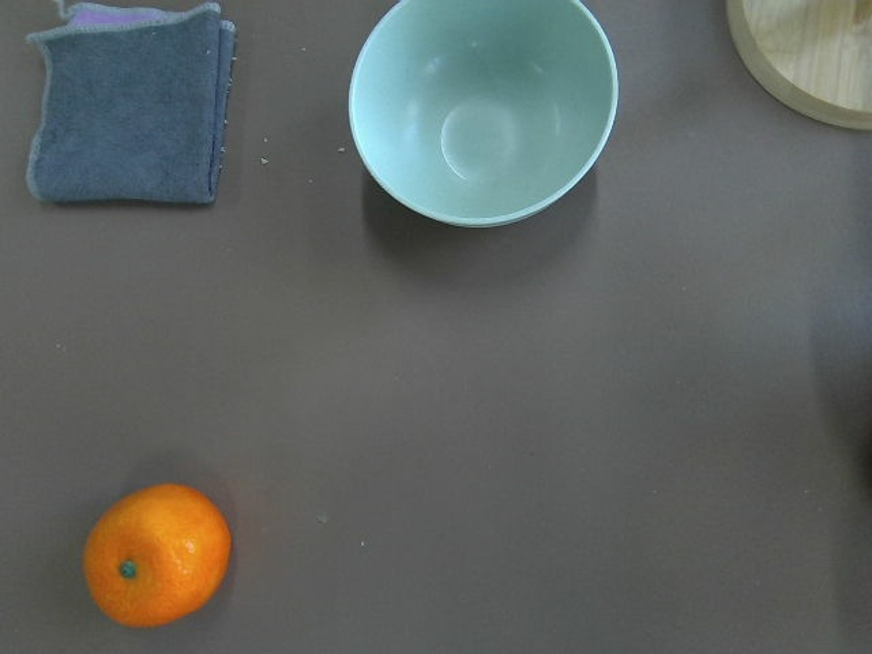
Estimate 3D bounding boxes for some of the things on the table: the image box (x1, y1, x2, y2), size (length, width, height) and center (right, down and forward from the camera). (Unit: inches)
- orange tangerine: [83, 484, 232, 627]; [2.6, 2.6, 2.2]; [-5.7, 4.7, 13.5] in

